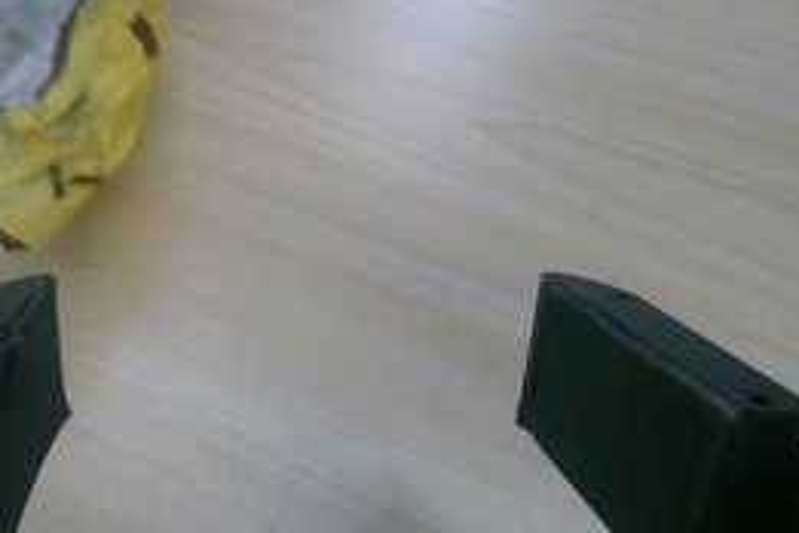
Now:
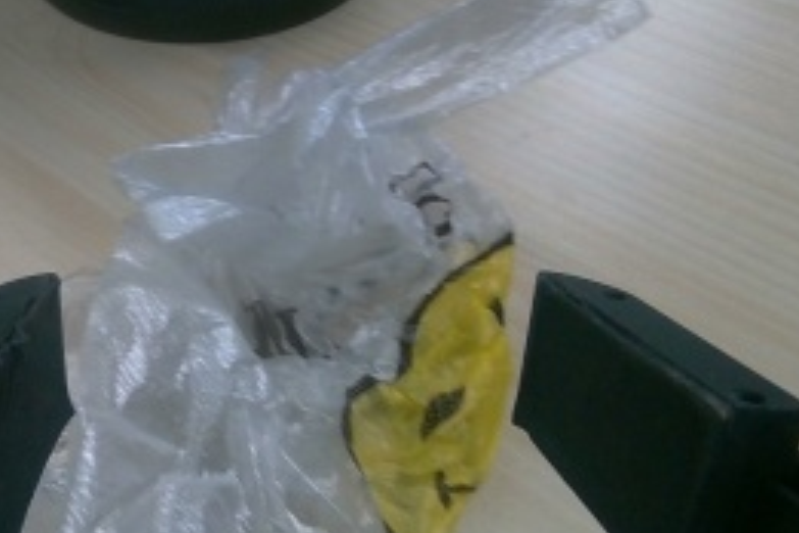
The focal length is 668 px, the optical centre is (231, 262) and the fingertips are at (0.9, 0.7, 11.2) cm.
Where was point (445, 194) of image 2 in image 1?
out of view
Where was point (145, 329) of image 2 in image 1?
out of view
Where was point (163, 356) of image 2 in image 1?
out of view
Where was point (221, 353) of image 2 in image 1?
out of view
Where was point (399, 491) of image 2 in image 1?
[7, 193]
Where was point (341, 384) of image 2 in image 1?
out of view
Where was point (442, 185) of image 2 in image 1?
out of view
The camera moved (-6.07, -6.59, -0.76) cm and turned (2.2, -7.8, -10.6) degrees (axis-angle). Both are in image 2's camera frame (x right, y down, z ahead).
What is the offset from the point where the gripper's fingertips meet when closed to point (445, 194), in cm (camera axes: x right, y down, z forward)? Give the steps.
Match in image 1: out of view, so can't triangulate
Depth: about 19.1 cm
Right of the camera = (x - centre x) * depth / focal length = (445 - 231) * 19.1 / 668 = 6.1 cm
Down from the camera = (y - centre y) * depth / focal length = (194 - 262) * 19.1 / 668 = -1.9 cm
From the fingertips = (right, down, depth) - fingertips = (6.1, -1.9, 19.1) - (0.9, 0.7, 11.2) = (5.2, -2.6, 7.9) cm
Between the fingers? no
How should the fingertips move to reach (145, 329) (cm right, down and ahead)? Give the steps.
Match in image 1: out of view, so can't triangulate
Depth: about 13.5 cm
Right of the camera = (x - centre x) * depth / focal length = (145 - 231) * 13.5 / 668 = -1.7 cm
Down from the camera = (y - centre y) * depth / focal length = (329 - 262) * 13.5 / 668 = 1.4 cm
From the fingertips = (right, down, depth) - fingertips = (-1.7, 1.4, 13.5) - (0.9, 0.7, 11.2) = (-2.6, 0.7, 2.3) cm
Between the fingers? no
